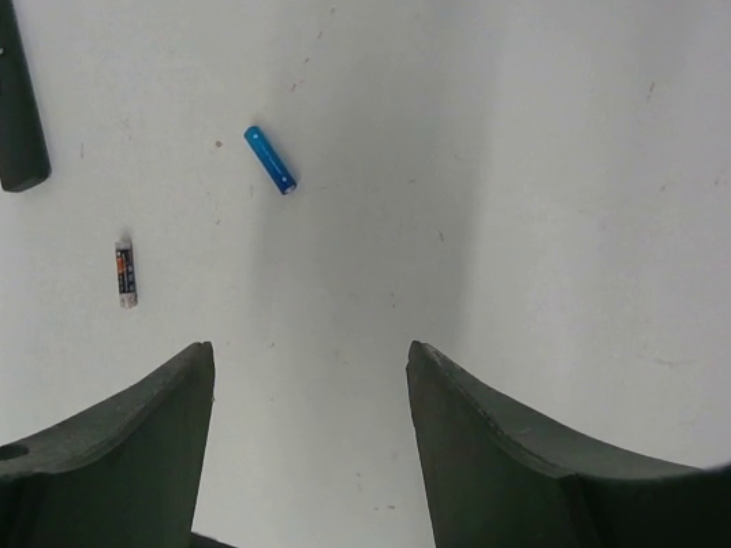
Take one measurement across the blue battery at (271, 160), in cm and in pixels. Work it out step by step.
True size ~ 4.5 cm
Endpoints: (249, 127), (291, 190)
Apparent size = sqrt((291 - 249)**2 + (190 - 127)**2) = 76 px
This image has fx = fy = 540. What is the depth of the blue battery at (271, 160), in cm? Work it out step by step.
Depth = focal length * true size / apparent size = 540 * 4.5 / 76 = 32.0 cm
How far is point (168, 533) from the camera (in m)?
0.106
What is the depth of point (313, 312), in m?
0.310
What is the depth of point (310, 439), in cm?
31.5
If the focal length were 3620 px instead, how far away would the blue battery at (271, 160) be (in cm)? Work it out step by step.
Depth = focal length * true size / apparent size = 3620 * 4.5 / 76 = 214.3 cm
